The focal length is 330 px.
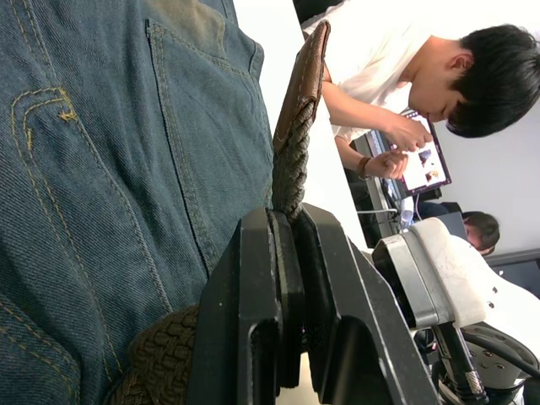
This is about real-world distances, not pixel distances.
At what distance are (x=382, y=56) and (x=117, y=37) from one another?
76.4 cm

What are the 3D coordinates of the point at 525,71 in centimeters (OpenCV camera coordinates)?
(59.0, -30.0, 75.1)

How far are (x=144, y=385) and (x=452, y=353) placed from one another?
136 mm

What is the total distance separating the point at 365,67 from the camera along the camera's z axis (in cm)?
82.4

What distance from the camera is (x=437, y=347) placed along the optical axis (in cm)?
16.6

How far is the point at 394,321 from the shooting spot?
0.196ft

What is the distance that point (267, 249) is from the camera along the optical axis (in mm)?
69

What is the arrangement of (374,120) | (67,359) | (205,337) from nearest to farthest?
1. (205,337)
2. (67,359)
3. (374,120)

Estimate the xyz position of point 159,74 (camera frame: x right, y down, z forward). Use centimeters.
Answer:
(-8.0, -9.3, 24.3)

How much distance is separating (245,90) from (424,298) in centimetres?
27.8

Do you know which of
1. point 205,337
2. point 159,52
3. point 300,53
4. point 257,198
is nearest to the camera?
point 205,337

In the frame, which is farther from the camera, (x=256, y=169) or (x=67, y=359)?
(x=256, y=169)

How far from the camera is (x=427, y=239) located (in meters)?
0.146

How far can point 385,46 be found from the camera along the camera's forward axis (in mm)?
815

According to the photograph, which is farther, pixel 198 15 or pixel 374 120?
pixel 374 120

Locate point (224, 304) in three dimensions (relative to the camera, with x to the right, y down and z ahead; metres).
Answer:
(-0.008, 0.019, 0.062)

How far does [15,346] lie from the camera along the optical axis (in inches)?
4.53

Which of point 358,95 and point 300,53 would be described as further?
point 358,95

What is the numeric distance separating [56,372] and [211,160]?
17.9cm

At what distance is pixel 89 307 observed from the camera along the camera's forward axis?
0.456 ft

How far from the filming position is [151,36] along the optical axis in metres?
0.244

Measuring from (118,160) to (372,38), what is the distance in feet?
2.549

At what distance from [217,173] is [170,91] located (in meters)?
0.072
